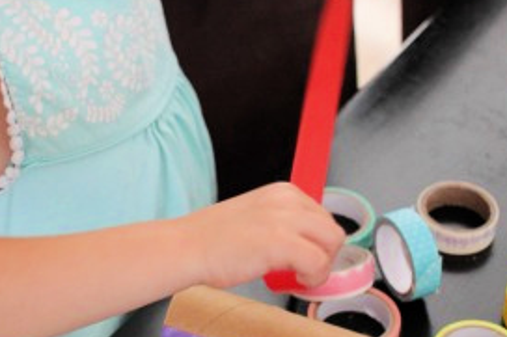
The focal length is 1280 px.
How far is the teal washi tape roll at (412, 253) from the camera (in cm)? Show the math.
Edge pixels: (409, 206), (409, 300)
Real size ≈ 5.6 cm
Apparent size = 300 - 206 = 94 px
Depth = focal length × real size / apparent size = 1280 × 5.6 / 94 = 76.3 cm
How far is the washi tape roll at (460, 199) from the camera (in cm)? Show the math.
Edge pixels: (416, 209), (499, 209)
Real size ≈ 5.4 cm
Apparent size = 499 - 416 = 83 px
Depth = focal length × real size / apparent size = 1280 × 5.4 / 83 = 83.3 cm
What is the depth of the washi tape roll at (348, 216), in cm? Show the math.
Edge pixels: (329, 186), (370, 248)
Real size ≈ 4.8 cm
Apparent size = √((370 - 329)² + (248 - 186)²) = 74 px
Depth = focal length × real size / apparent size = 1280 × 4.8 / 74 = 83.0 cm
